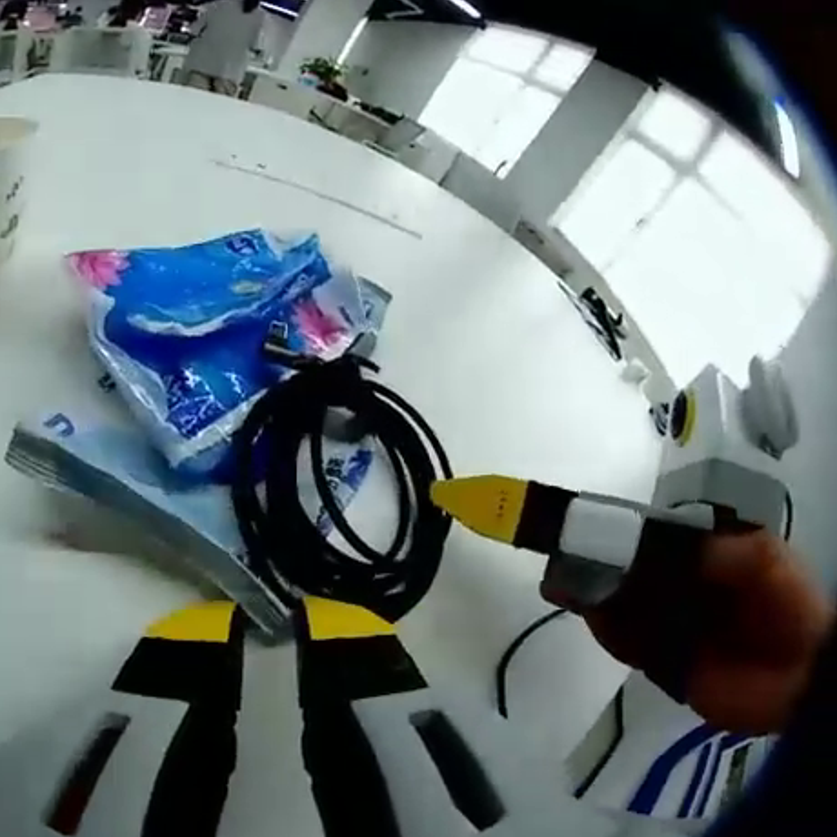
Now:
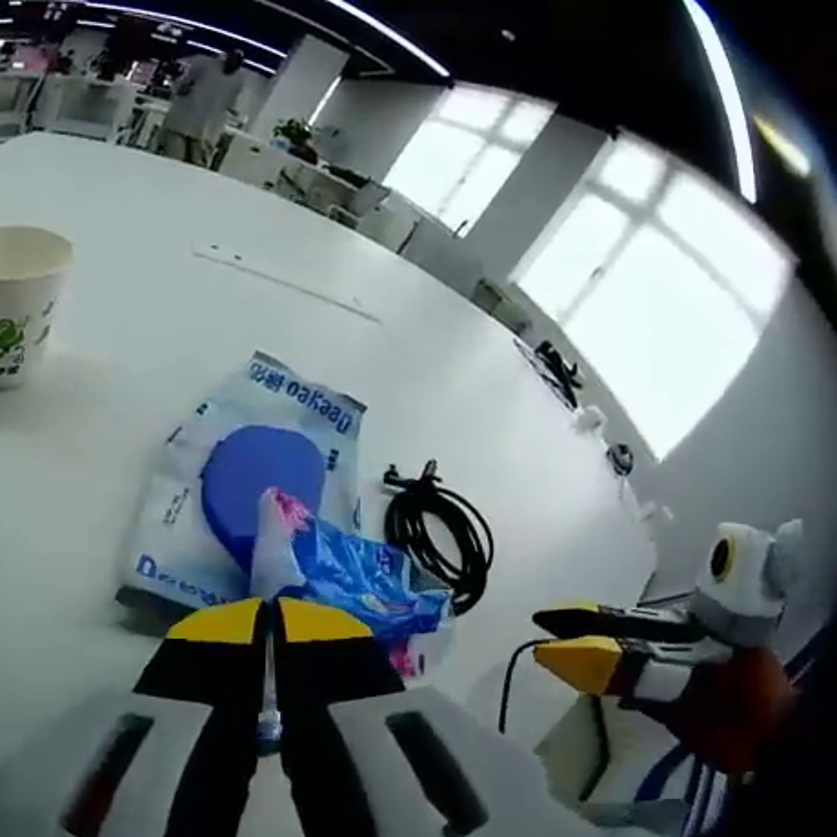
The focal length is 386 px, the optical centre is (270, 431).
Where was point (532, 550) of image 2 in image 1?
hidden
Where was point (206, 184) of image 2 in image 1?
[228, 107]
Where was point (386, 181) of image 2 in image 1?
[421, 118]
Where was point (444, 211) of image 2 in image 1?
[481, 151]
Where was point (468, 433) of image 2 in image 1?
[518, 361]
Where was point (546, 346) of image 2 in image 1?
[590, 293]
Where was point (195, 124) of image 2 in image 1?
[216, 63]
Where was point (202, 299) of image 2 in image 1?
[214, 199]
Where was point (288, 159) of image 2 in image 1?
[317, 96]
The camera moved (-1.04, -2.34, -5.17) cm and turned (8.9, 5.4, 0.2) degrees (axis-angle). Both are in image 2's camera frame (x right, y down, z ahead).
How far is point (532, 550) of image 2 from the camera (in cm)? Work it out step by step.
Match in image 1: hidden, so can't triangulate
Depth ≈ 34.9 cm
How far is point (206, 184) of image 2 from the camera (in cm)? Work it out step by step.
Match in image 1: (228, 107)
Lens distortion: too large to triangulate
Depth ≈ 68.0 cm
